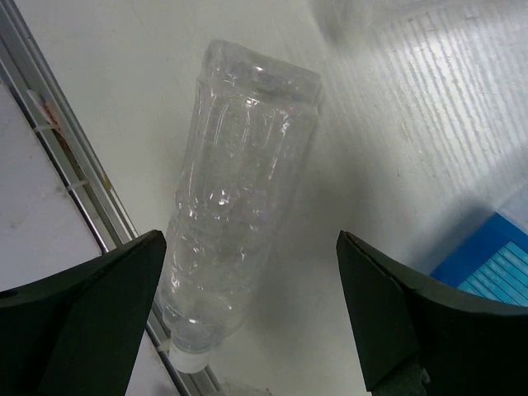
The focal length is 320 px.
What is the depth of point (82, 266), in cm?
9.9
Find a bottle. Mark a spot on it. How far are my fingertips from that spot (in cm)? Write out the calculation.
Where the fingertips would meet: at (250, 239), depth: about 14.9 cm
Bottle: at (257, 101), depth: about 19.9 cm
Ahead = object depth - fingertip depth = 19.9 - 14.9 = 5.0 cm
Right of the fingertips: about 0.2 cm
Down from the fingertips: about -7.9 cm
Distance = sqrt(ahead^2 + right^2 + down^2) = sqrt(5.0^2 + 0.2^2 + (-7.9)^2) = 9.4 cm
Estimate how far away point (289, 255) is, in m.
0.222
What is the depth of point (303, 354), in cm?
24.1
